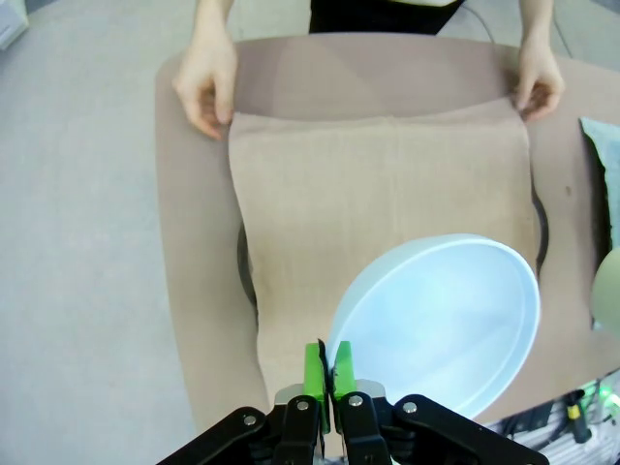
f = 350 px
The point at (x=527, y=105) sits 39.4 cm from the camera.
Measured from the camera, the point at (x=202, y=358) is 41.9 cm away.
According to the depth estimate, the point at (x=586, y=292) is 46.2 cm from the camera.
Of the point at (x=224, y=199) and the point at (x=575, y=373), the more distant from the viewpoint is the point at (x=575, y=373).
